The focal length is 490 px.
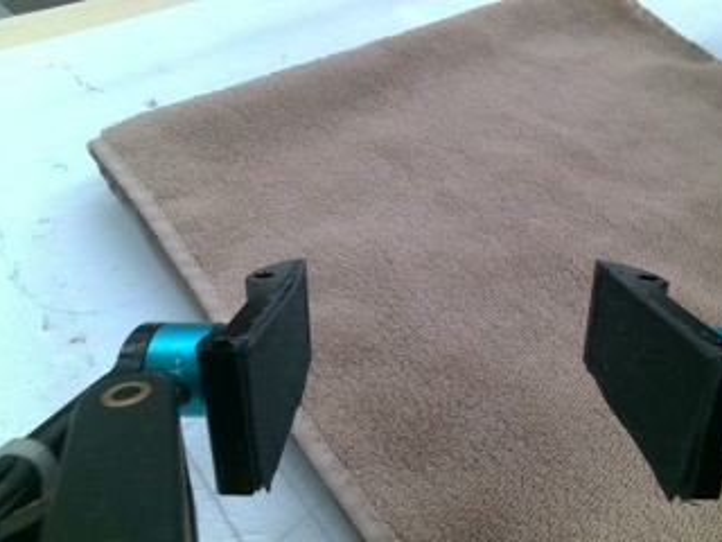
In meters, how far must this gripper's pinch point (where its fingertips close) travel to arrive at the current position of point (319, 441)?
0.07

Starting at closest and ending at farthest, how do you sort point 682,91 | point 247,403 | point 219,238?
point 247,403 < point 219,238 < point 682,91

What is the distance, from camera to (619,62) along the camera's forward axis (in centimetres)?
29.6

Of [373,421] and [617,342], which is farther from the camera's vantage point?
[373,421]

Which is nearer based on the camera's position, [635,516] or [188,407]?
[188,407]

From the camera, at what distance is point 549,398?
0.568 ft

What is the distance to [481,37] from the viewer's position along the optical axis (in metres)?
0.30

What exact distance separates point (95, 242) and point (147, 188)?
3.1cm

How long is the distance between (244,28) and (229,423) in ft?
1.04

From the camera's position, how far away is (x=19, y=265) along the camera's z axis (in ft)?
0.67

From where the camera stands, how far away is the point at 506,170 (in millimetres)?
238

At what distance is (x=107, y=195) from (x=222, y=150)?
56mm

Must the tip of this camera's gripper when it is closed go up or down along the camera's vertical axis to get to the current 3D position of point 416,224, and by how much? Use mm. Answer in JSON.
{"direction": "up", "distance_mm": 28}

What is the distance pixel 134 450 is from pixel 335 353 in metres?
0.12

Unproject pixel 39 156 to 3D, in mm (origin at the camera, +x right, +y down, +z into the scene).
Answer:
(-151, -54, 243)

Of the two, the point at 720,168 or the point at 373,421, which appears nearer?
the point at 373,421

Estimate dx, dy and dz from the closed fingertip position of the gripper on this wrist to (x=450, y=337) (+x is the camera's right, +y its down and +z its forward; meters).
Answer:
(0.015, 0.018, 0.073)

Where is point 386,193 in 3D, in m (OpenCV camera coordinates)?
(0.012, -0.036, 0.225)

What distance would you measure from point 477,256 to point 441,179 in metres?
0.04

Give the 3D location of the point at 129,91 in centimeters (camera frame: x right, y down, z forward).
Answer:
(-12.6, -9.8, 27.8)

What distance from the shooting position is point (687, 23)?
368 millimetres

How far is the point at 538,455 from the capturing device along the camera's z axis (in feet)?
0.53

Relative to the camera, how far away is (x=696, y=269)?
8.26 inches

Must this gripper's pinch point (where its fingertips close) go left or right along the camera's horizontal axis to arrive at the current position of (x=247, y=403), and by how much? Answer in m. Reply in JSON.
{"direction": "left", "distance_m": 0.036}

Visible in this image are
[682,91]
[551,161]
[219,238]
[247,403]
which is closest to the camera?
[247,403]

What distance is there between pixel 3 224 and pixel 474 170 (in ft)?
0.68

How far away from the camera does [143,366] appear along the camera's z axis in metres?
0.08
